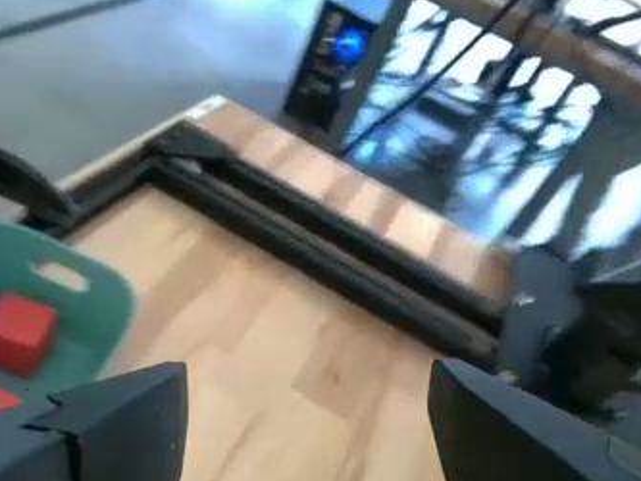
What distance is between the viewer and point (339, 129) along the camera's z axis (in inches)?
78.48

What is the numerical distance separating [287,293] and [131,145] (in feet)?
0.598

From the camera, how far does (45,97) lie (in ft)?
6.737

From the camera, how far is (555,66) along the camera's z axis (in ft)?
5.173

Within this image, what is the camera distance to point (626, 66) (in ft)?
5.187

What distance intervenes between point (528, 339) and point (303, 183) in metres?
0.237

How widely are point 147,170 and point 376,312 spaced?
21.0cm

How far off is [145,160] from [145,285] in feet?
0.429

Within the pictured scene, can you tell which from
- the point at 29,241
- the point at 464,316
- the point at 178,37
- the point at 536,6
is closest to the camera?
the point at 29,241

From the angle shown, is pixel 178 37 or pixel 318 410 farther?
pixel 178 37

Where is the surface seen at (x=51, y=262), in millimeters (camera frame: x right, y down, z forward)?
(-151, 12, 335)

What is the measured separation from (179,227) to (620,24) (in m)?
1.600

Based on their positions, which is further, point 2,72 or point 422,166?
point 422,166

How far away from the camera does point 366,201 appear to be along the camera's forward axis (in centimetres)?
60.6

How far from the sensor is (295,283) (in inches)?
18.68

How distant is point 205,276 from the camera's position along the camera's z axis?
1.445 ft

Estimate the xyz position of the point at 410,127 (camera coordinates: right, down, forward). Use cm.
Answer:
(36.8, -46.6, 270.4)

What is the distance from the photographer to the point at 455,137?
8.782 ft

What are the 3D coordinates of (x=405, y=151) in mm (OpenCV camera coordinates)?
(332, -356, 2601)

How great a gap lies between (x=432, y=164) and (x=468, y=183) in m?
0.168

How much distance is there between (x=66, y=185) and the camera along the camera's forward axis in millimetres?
430

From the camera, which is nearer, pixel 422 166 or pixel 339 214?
pixel 339 214

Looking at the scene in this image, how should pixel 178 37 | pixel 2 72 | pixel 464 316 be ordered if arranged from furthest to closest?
1. pixel 178 37
2. pixel 2 72
3. pixel 464 316
